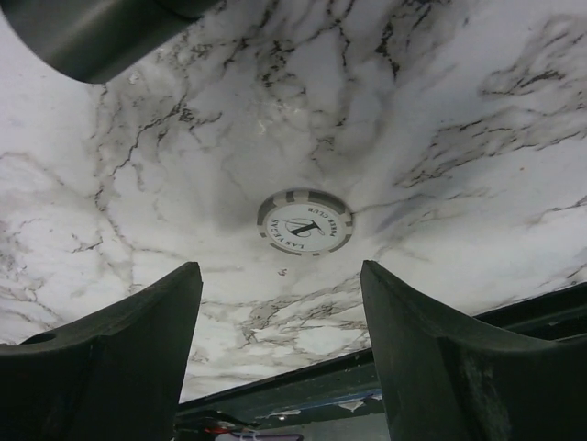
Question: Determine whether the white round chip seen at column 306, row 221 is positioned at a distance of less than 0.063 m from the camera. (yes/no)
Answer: No.

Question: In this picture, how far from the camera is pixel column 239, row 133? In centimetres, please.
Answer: 11.9 cm.

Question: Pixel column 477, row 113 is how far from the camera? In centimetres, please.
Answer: 10.6 cm.

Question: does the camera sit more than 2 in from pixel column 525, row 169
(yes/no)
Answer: Yes.

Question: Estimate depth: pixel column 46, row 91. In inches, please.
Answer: 4.4 in.

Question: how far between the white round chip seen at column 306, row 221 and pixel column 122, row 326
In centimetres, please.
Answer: 8.4 cm.

